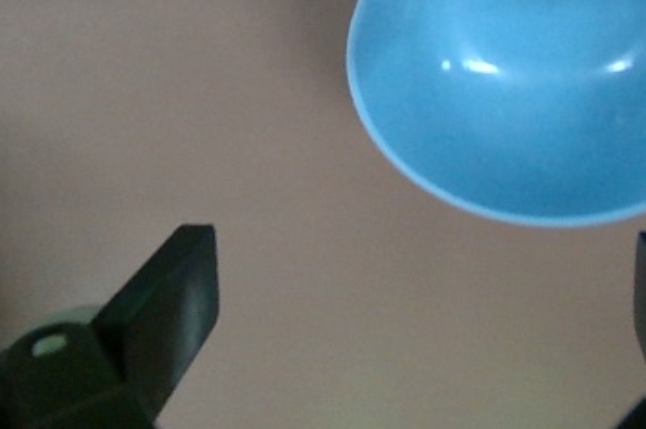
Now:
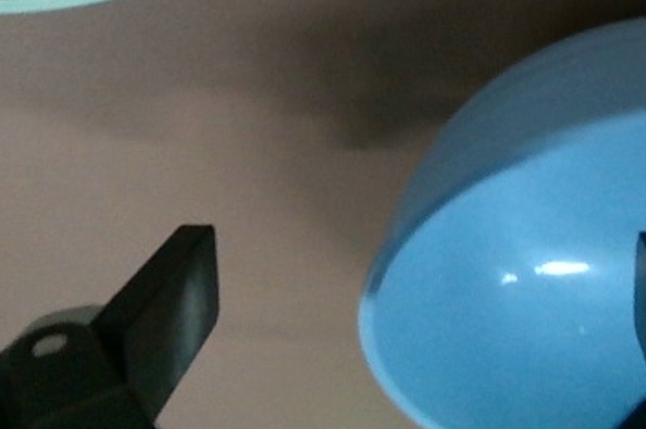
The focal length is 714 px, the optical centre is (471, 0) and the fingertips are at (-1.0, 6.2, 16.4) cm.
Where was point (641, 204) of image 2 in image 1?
[536, 6]
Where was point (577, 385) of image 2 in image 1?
[503, 143]
